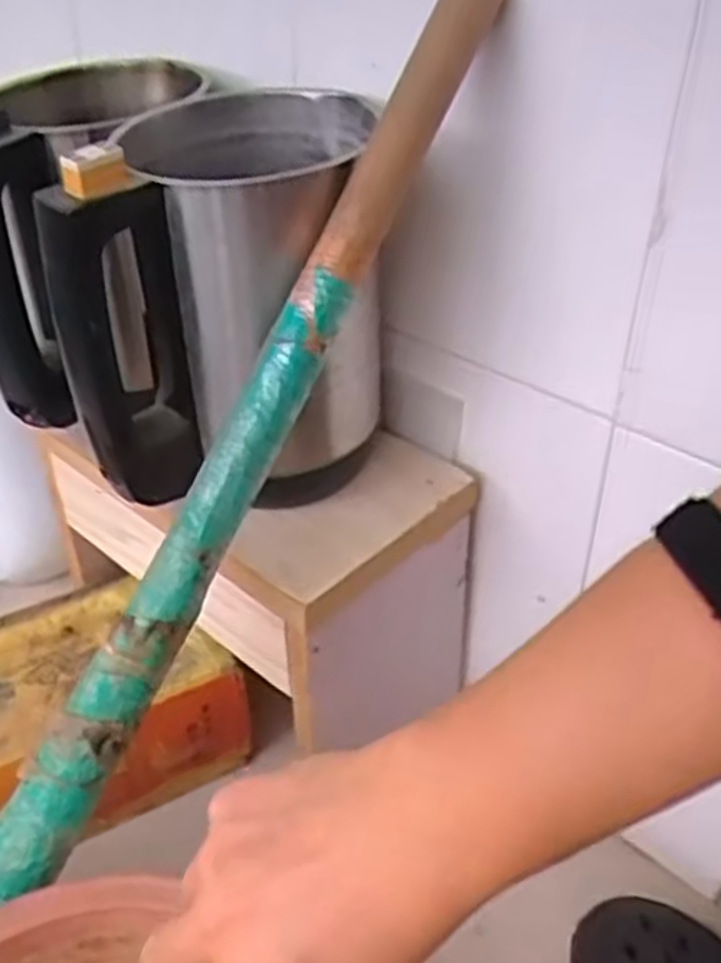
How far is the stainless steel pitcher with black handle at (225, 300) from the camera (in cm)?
57.7
